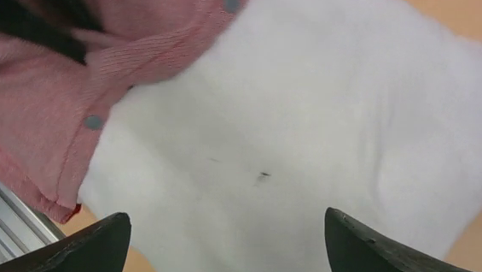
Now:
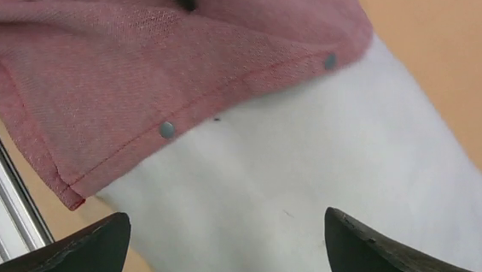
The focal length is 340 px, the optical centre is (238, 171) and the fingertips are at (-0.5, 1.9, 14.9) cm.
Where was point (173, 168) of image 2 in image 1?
[114, 157]
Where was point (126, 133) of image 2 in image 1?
[65, 143]
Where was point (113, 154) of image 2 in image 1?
[63, 166]
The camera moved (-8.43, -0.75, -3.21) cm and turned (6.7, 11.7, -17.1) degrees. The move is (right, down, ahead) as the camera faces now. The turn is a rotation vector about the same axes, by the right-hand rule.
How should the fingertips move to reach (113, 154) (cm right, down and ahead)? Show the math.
Match in image 1: (63, 166)
Lens distortion: small
Without the rotation = (63, 166) rotated by (-6.7, -11.7, 17.1) degrees = (-30, 138)
Parallax in x = -30 - 113 = -143 px
Pixels from centre = -30 - 238 = -268 px
Depth = (focal length * move right - pixels from centre * move ahead) / parallax = (340 * (-8.43) - (-268) * (-3.21)) / (-143) = (-2866.2 - 860.28) / (-143) = -3726.48 / (-143) = 26.1 cm
Right of the camera = (x - centre x) * depth / focal length = (113 - 238) * 26.1 / 340 = -9.6 cm
Down from the camera = (y - centre y) * depth / focal length = (154 - 171) * 26.1 / 340 = -1.3 cm
From the fingertips = (right, down, depth) - fingertips = (-9.6, -1.3, 26.1) - (-0.5, 1.9, 14.9) = (-9.1, -3.2, 11.2) cm
Between the fingers? no
